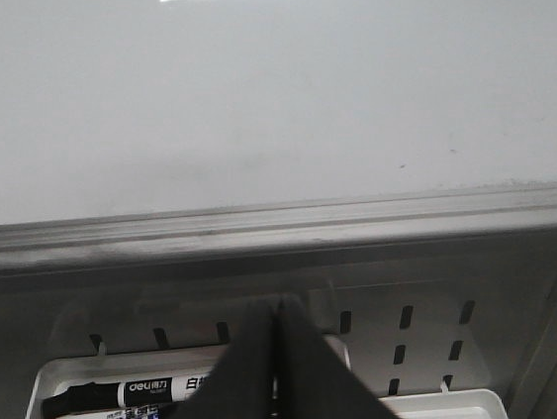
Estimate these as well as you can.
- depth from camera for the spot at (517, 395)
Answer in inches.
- 14.8 in
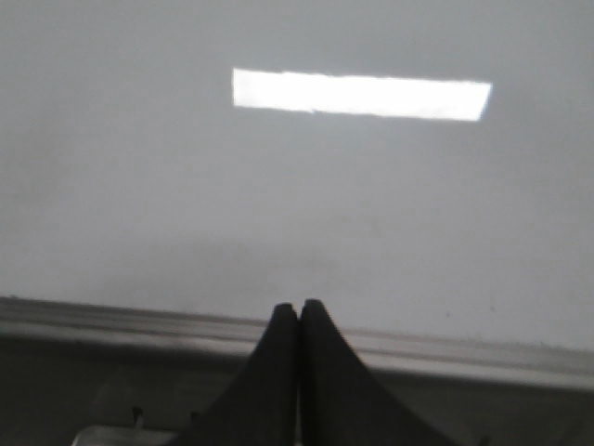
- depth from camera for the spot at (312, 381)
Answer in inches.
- 3.2 in
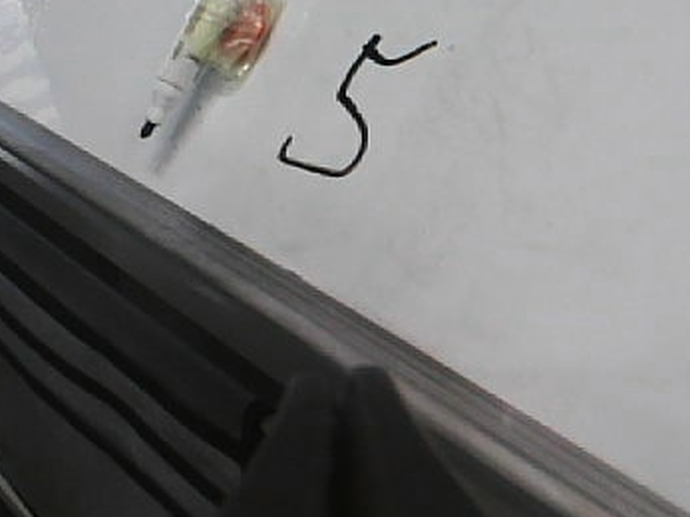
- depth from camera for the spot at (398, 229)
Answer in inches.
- 13.5 in
